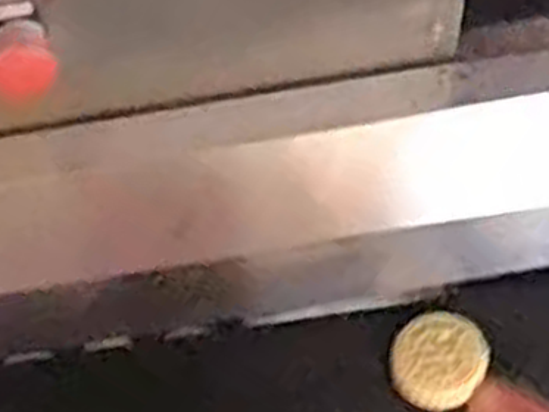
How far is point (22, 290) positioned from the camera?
2.487ft

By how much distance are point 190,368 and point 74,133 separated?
0.231 m

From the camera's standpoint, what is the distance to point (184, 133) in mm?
741

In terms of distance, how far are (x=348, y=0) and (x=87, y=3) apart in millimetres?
156

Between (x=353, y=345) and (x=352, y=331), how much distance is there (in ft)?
0.037

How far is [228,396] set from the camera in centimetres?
88.6

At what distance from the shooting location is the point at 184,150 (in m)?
0.744

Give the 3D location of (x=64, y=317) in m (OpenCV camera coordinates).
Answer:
(-0.149, 0.079, 0.800)

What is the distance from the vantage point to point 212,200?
759 mm

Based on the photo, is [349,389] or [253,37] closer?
[253,37]

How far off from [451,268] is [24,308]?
0.312 m

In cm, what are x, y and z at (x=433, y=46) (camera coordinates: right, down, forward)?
(10.0, -10.0, 71.4)

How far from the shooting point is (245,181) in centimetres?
75.5

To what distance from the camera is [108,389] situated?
868 millimetres

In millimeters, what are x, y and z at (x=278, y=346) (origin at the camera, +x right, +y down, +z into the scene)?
(3, 110, 880)

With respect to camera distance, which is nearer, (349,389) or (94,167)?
(94,167)

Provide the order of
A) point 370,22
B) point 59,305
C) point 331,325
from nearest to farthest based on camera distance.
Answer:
point 370,22, point 59,305, point 331,325

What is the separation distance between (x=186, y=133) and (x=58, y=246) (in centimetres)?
11.6

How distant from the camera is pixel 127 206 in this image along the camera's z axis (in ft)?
2.468

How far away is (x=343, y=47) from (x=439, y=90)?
68 mm

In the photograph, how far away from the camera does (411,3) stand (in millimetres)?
688

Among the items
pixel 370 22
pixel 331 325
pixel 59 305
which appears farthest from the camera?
pixel 331 325

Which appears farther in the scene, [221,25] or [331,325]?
[331,325]
